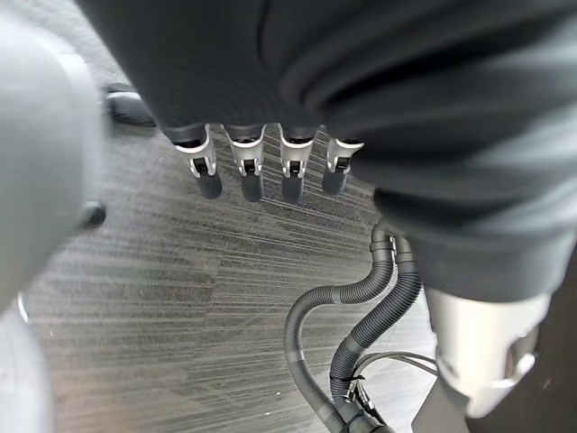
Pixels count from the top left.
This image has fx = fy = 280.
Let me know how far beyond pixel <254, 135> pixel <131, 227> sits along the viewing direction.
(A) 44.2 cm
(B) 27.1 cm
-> A
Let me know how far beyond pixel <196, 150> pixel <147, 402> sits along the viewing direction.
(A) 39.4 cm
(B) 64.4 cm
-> B
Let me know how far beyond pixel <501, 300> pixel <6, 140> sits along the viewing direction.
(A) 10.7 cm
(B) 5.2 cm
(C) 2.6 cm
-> B
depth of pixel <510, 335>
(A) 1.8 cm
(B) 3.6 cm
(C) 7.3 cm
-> C
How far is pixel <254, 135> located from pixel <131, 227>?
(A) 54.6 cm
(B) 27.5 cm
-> A
